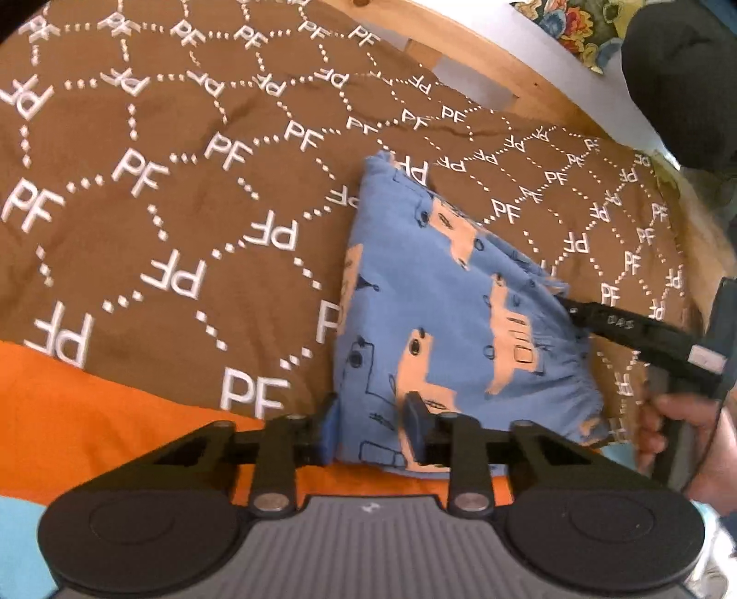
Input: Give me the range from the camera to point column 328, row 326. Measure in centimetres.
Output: It's roughly 18.4 cm from the lens.
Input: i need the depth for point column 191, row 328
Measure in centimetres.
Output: The camera is 14.6 cm from point column 191, row 328.
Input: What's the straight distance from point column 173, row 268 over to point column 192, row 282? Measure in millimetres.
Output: It's about 12 mm.
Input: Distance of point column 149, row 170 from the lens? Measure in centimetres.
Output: I'd say 14.8 cm.
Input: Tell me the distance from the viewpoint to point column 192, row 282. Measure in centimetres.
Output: About 15.4 cm from the camera.
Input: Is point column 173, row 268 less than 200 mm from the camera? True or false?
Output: True
